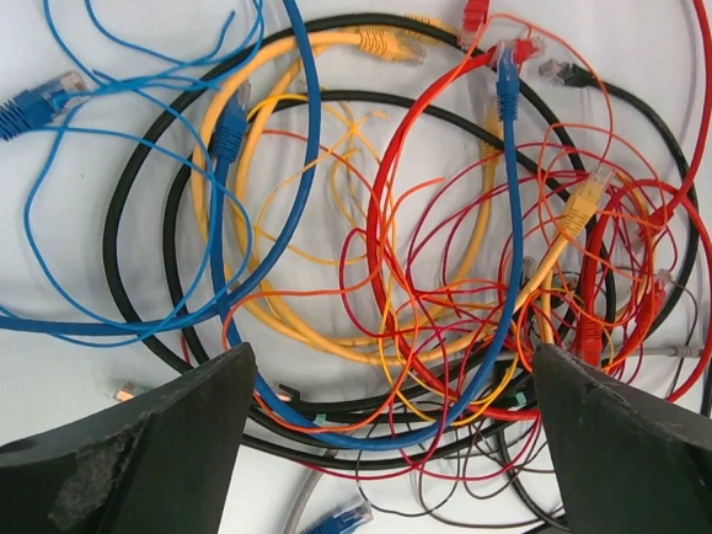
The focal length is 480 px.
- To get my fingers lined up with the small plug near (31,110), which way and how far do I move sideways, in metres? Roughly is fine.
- 0.16 m to the left
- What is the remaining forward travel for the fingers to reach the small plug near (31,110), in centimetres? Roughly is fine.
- ~12 cm
